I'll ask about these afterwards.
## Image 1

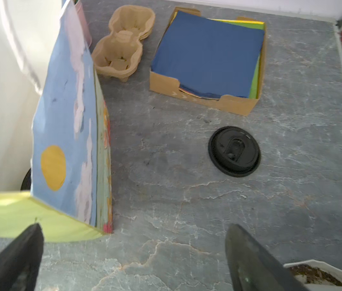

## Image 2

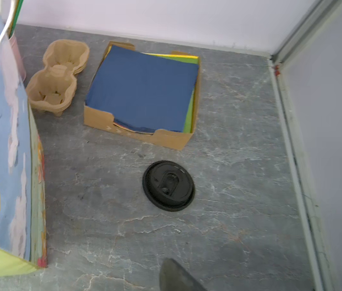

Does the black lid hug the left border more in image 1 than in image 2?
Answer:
no
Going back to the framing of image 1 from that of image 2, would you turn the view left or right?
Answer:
left
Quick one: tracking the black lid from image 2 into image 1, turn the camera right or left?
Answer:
right
